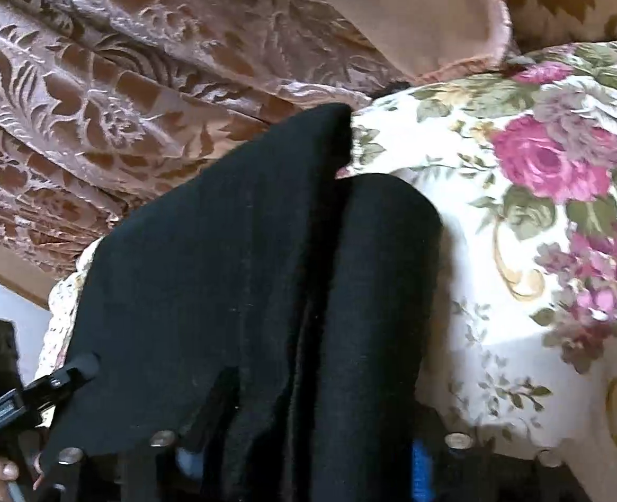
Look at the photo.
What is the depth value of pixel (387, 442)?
roughly 7.8 centimetres
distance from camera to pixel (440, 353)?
roughly 12.4 centimetres
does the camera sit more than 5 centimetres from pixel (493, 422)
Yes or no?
yes
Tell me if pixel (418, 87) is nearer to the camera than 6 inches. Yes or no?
no
